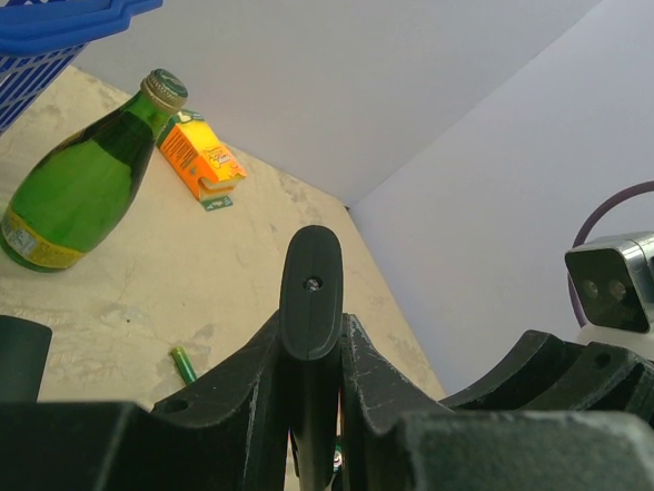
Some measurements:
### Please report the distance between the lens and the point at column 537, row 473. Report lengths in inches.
1

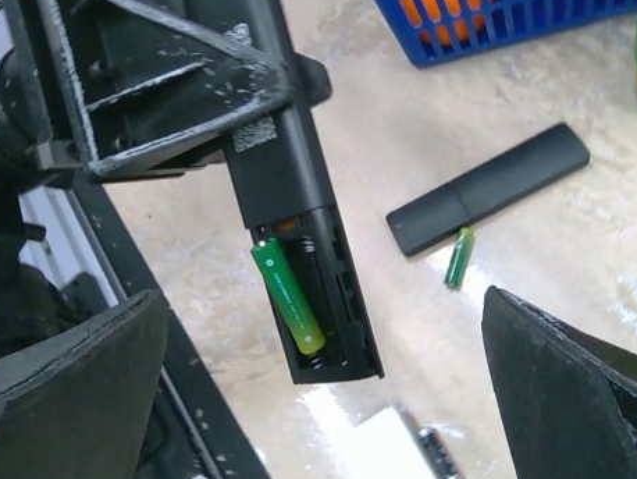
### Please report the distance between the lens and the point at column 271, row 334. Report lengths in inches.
17

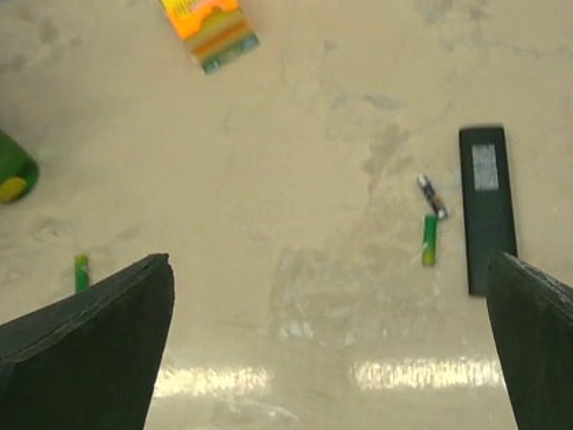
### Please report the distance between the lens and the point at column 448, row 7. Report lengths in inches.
21

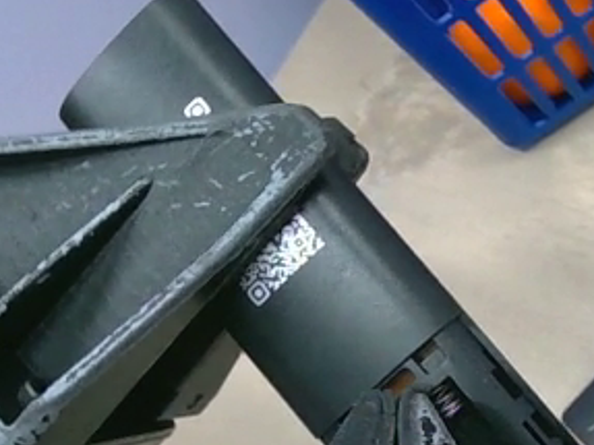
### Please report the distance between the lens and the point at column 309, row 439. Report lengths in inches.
16

